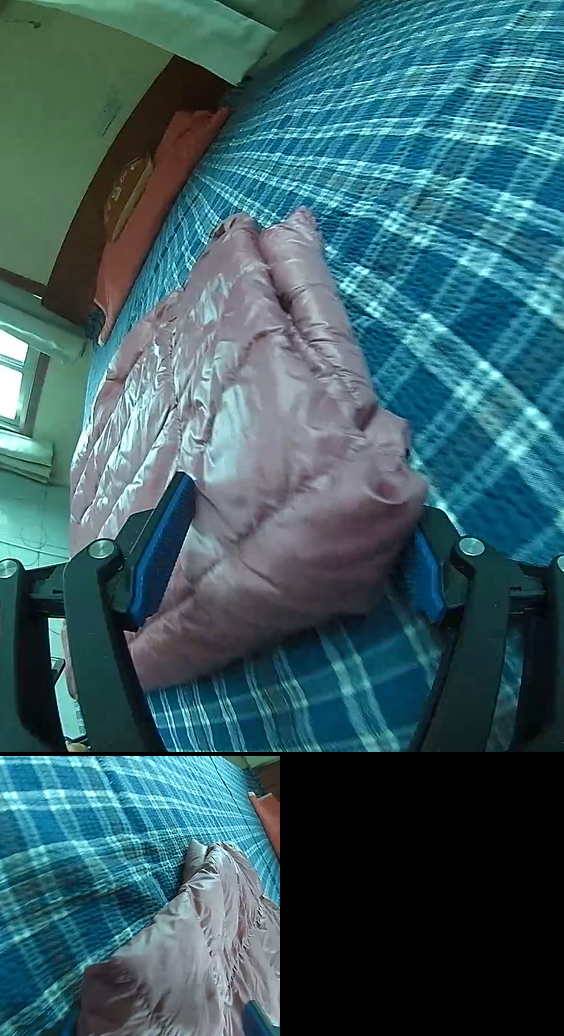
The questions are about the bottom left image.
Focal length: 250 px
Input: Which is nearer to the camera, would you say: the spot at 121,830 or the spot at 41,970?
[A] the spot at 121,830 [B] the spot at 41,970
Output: B
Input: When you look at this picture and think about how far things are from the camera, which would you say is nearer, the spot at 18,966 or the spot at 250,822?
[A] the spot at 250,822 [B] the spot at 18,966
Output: B
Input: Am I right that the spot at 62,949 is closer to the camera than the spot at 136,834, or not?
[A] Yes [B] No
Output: A
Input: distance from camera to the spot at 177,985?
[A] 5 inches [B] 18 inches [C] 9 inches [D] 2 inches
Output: A
